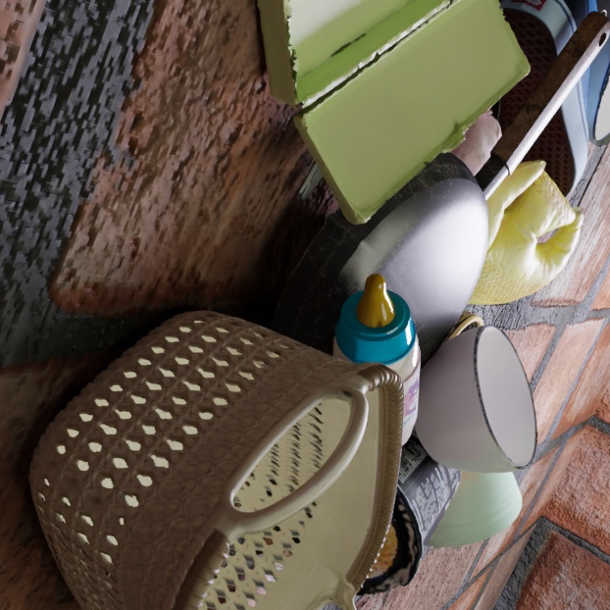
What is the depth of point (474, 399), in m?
0.663
